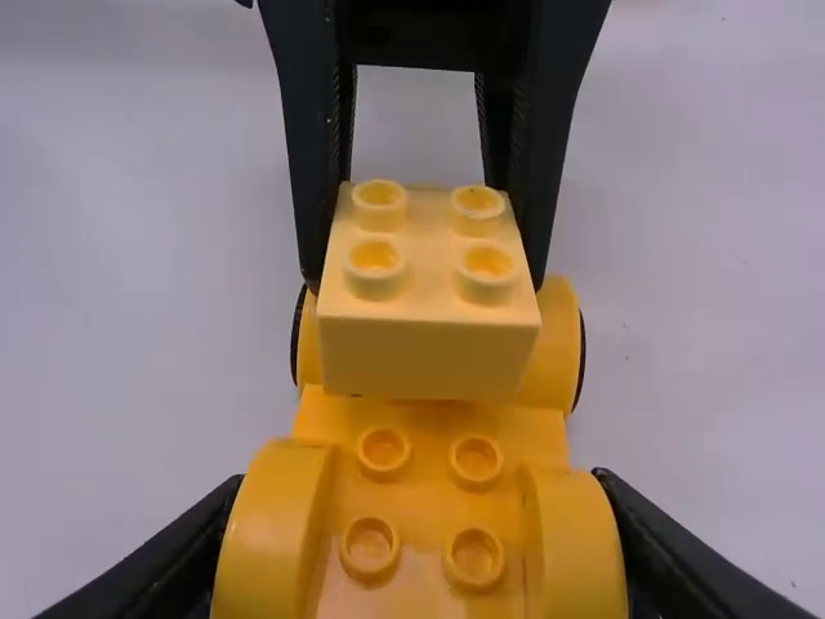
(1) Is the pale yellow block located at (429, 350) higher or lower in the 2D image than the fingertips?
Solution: Higher.
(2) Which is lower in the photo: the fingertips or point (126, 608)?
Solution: Point (126, 608).
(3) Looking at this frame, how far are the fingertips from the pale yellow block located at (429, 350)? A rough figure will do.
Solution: Roughly 0.03 meters.
